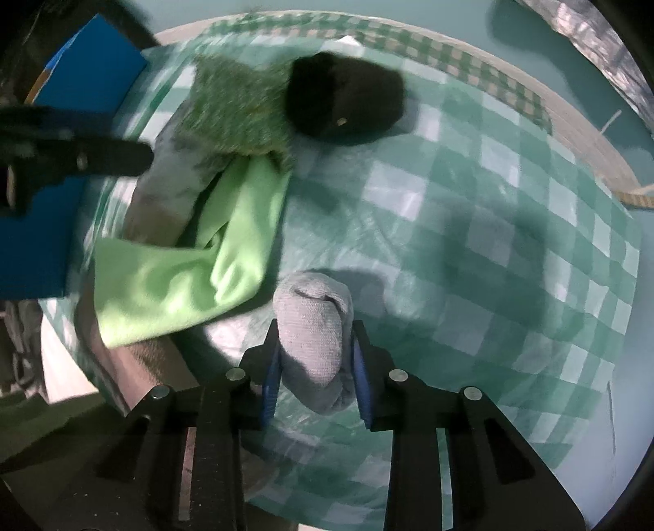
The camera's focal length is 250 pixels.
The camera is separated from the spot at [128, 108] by 6.9 inches.
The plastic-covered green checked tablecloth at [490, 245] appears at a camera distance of 5.1 inches.
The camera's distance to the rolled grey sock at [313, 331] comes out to 3.7 inches.
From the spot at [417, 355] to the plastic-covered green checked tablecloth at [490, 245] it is 3.2 inches.
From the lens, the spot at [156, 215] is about 4.9 inches away.
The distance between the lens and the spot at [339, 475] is 5.2 inches.
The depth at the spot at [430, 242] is 5.3 inches.
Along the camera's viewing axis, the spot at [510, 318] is 4.9 inches out.
